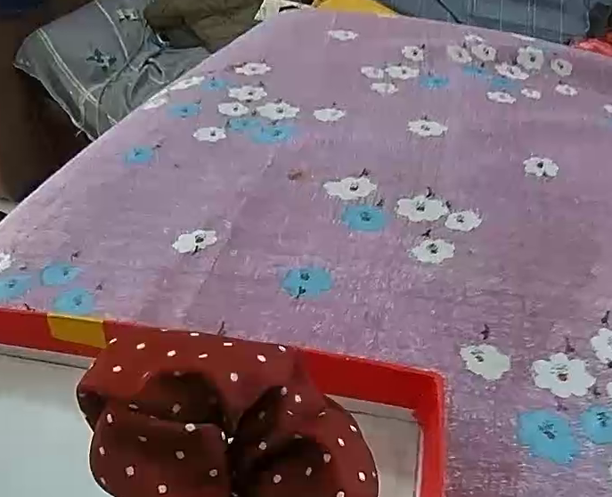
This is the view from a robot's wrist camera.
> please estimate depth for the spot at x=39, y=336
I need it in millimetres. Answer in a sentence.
Along the camera's viewing axis, the spot at x=39, y=336 is 198 millimetres out.
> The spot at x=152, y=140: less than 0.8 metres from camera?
yes
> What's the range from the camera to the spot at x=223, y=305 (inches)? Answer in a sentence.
From the lens, the spot at x=223, y=305 is about 9.4 inches away.
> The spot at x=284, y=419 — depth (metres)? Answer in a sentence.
Seen from the camera, the spot at x=284, y=419 lies at a depth of 0.095 metres.
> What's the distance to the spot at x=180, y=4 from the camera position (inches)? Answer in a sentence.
The estimated depth of the spot at x=180, y=4 from the camera is 58.3 inches.
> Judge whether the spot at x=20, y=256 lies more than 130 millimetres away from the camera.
yes
